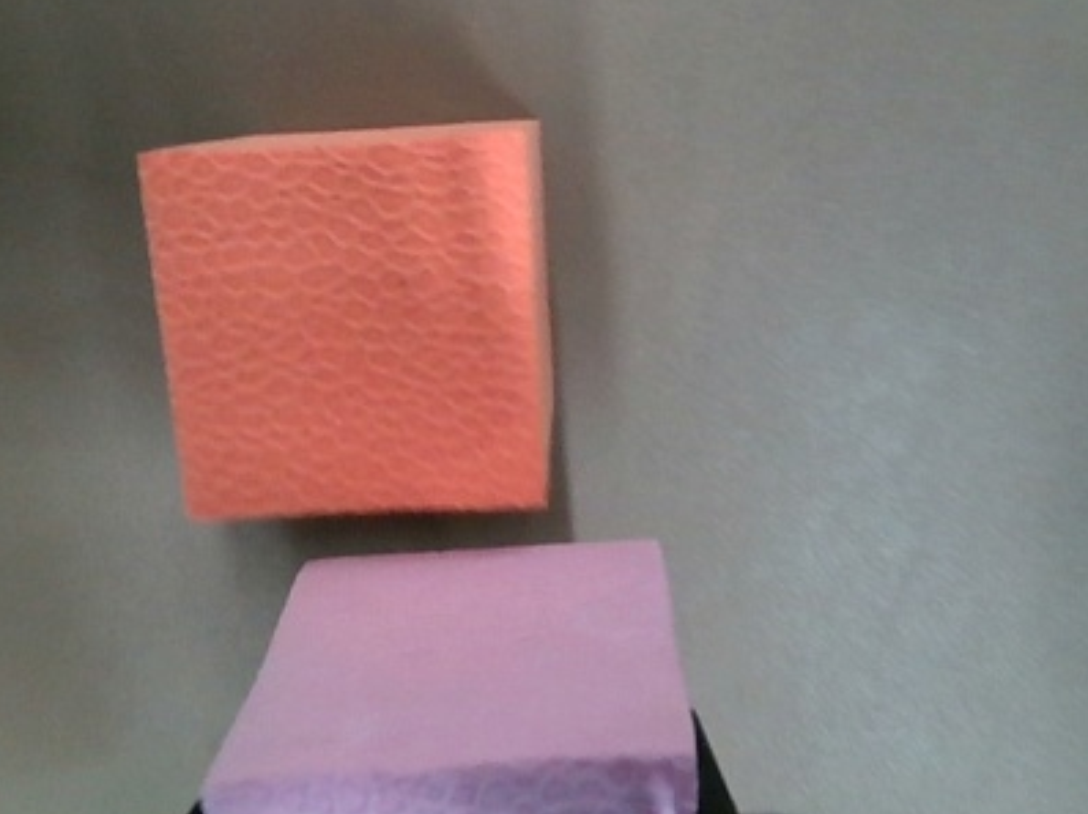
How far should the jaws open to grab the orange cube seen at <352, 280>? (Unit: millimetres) 60 mm
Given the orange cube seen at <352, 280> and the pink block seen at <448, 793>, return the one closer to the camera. The pink block
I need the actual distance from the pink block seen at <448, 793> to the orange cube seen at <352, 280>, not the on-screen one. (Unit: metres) 0.077 m
